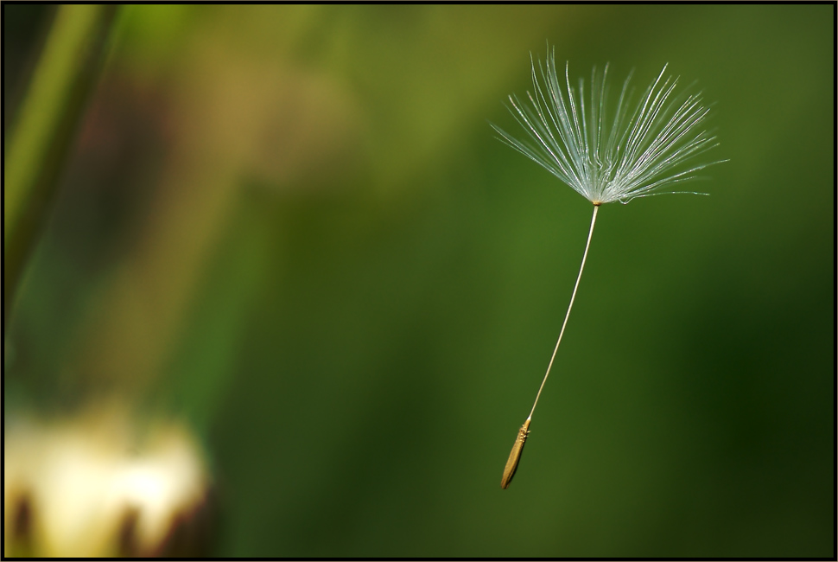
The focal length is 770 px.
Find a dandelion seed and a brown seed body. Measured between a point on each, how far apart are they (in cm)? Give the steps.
Dandelion seed: pixel (606, 151), depth ≈ 4.0 cm
Brown seed body: pixel (515, 455), depth ≈ 3.6 cm
Gap in the image plane ≈ 1.6 cm
Depth gap = 4.0 - 3.6 = 0.4 cm
Total distance = sqrt(gap in the image plane^2 + depth gap^2) = sqrt(1.6^2 + 0.4^2) = 1.6 cm
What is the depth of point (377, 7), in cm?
5.1
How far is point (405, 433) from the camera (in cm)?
5.2
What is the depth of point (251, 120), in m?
0.051
